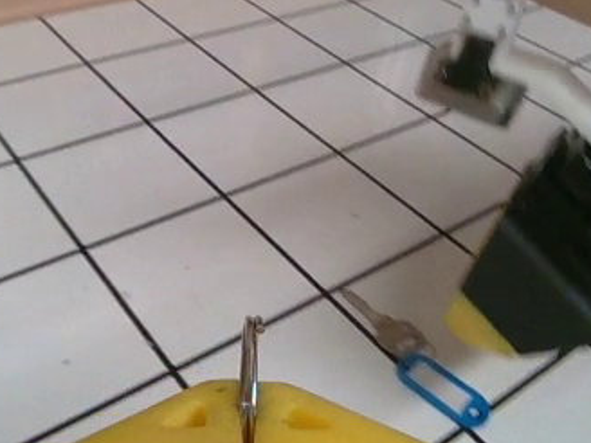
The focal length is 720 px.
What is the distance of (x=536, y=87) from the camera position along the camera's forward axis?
0.279 metres

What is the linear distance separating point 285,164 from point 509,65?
23.7 cm

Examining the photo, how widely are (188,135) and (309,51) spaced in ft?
0.590

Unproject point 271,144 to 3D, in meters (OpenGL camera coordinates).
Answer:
(-0.018, 0.056, -0.511)

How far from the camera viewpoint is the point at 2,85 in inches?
20.74

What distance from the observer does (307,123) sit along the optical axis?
53.9 centimetres

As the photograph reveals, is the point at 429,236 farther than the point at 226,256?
Yes

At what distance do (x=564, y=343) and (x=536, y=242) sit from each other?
0.041 m

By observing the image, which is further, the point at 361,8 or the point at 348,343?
the point at 361,8

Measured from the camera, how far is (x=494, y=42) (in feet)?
0.903

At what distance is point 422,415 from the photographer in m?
0.354

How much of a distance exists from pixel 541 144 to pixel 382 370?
27.1 cm

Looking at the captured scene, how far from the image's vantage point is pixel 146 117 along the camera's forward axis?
0.517 metres

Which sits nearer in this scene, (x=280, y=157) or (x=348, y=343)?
(x=348, y=343)

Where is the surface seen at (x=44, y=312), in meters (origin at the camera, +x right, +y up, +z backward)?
(-0.132, -0.047, -0.367)

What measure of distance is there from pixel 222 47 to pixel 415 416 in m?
0.379

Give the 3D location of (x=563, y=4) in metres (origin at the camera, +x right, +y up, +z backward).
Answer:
(0.307, 0.251, -0.830)

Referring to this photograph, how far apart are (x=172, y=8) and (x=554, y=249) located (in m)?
0.495

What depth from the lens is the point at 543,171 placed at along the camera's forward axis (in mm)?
273

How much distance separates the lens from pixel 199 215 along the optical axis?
44.3 centimetres

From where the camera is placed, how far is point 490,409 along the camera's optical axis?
36.3cm

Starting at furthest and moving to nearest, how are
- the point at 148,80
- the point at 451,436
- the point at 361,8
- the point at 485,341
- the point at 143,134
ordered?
the point at 361,8 → the point at 148,80 → the point at 143,134 → the point at 451,436 → the point at 485,341

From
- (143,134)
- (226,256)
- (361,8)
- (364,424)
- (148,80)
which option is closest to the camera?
(364,424)
